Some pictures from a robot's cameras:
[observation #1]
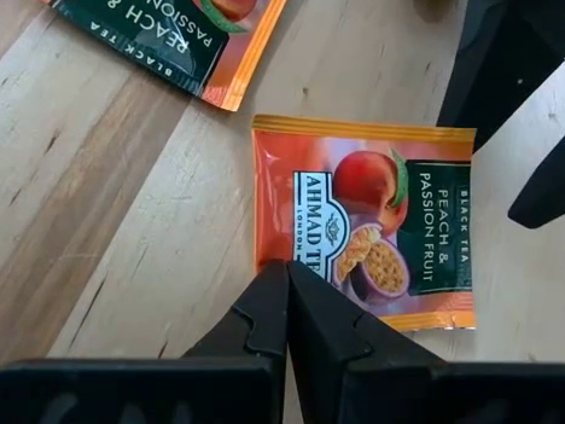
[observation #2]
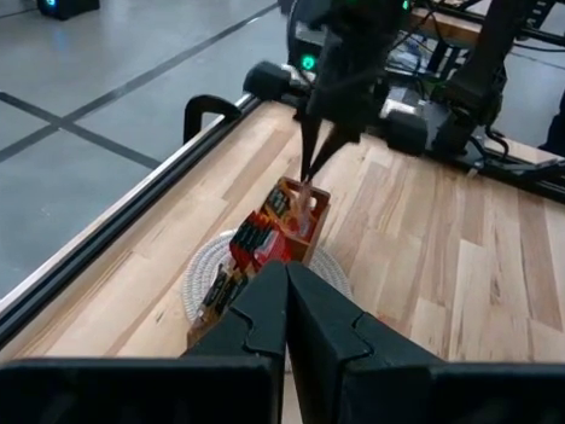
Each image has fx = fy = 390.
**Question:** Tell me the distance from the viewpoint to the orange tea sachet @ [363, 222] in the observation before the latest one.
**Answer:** 11.1 centimeters

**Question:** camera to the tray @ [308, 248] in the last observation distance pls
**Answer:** 45.0 centimeters

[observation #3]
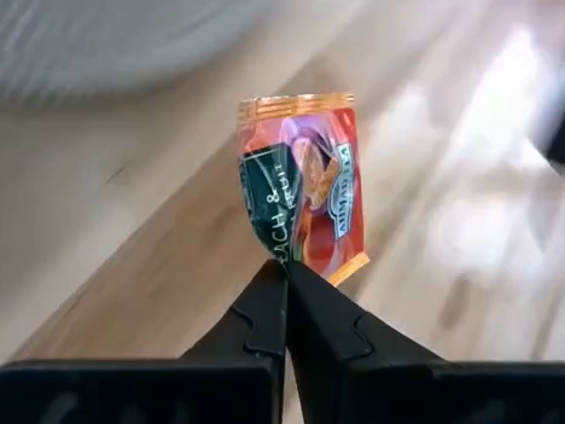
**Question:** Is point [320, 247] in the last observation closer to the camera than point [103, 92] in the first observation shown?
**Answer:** no

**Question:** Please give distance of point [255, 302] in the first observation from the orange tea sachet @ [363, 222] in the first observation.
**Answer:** 4.6 centimeters

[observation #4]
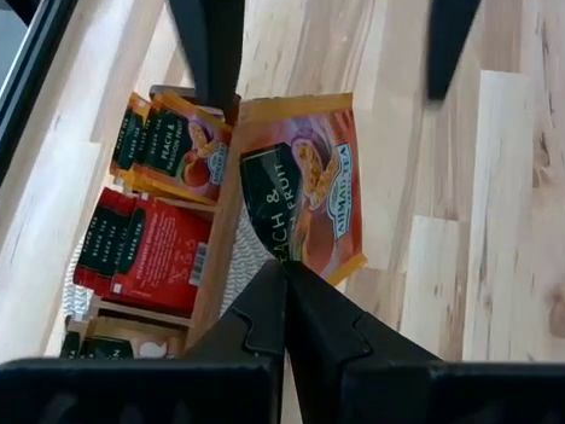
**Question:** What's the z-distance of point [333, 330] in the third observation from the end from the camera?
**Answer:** 6.8 centimeters

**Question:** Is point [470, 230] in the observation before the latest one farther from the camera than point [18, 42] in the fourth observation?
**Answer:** no

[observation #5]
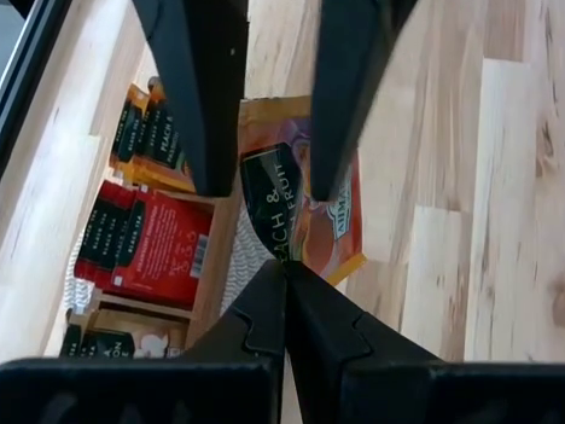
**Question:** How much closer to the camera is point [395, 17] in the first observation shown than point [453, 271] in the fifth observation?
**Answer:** 16.7 centimeters

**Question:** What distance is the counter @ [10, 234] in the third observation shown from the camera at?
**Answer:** 8.8 centimeters

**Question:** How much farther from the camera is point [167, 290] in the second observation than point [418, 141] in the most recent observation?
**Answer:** 10.2 centimeters

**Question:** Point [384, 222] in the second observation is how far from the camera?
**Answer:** 59.1 centimeters

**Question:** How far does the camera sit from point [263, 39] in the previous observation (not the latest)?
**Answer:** 37.6 centimeters

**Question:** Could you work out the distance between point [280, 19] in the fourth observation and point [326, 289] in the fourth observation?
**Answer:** 35.9 centimeters

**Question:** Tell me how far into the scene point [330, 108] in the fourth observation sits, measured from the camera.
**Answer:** 12.6 centimeters

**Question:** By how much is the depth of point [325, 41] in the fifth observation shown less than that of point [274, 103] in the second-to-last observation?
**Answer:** 3.3 centimeters

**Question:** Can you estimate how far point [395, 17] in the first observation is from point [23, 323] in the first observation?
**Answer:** 13.8 centimeters

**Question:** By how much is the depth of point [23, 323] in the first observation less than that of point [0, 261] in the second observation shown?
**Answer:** 126.1 centimeters

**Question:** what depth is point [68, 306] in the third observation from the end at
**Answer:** 9.6 centimeters

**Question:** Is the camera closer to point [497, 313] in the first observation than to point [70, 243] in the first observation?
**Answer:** no

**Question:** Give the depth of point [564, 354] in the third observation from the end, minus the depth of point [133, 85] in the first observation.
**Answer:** 22.3 centimeters

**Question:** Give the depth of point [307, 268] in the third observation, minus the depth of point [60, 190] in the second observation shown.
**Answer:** -154.0 centimeters

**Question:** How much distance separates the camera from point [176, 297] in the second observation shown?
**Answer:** 43.0 centimeters

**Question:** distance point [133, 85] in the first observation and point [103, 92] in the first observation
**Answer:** 0.7 centimeters

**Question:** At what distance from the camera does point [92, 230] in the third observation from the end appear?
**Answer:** 10.0 centimeters

